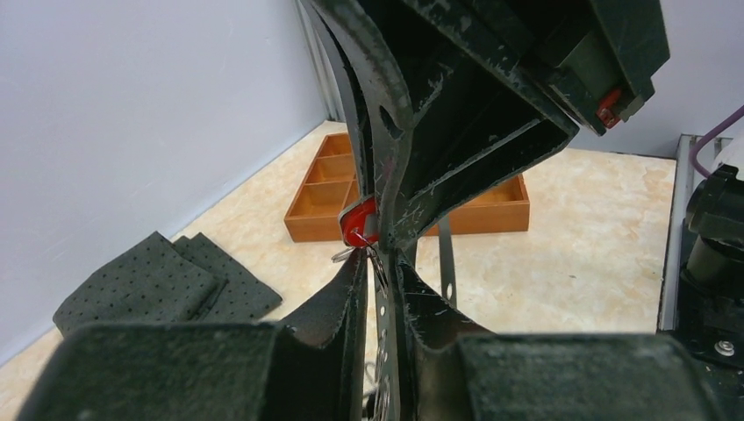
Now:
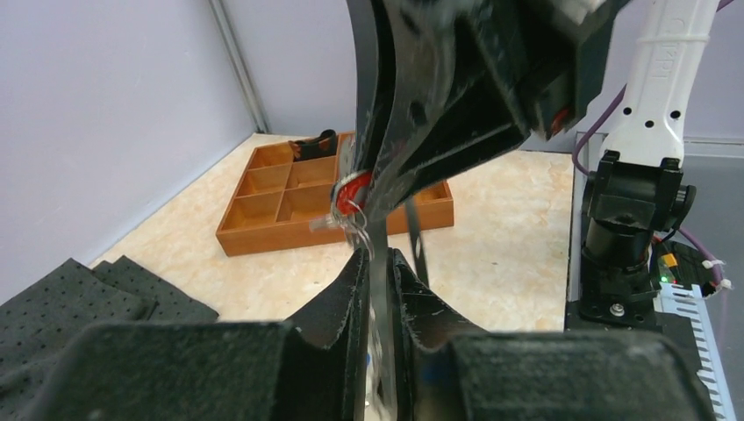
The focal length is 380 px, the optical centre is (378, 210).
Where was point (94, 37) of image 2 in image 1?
[187, 25]
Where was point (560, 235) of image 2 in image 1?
[653, 252]
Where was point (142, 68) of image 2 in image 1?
[227, 55]
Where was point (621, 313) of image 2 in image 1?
[730, 353]
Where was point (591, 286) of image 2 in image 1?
[691, 316]
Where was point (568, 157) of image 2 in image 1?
[669, 163]
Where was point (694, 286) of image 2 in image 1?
out of view
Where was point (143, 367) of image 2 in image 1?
on the gripper
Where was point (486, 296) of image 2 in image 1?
[560, 312]
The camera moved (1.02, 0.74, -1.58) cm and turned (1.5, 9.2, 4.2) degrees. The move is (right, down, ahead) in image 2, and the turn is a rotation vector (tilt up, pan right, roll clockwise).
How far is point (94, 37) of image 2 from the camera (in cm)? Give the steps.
Same point in image 1: (187, 25)
Lens distortion: small
Without the rotation = (187, 25) rotated by (-1.5, -9.2, -4.2) degrees = (92, 37)
Disparity in x = 92 - 94 = -2 px, too small to triangulate
Estimated depth ≈ 60.9 cm
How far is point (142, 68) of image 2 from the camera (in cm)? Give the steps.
Same point in image 1: (227, 55)
Lens distortion: small
Without the rotation = (227, 55) rotated by (-1.5, -9.2, -4.2) degrees = (141, 69)
Disparity in x = 141 - 142 = -1 px, too small to triangulate
Estimated depth ≈ 68.6 cm
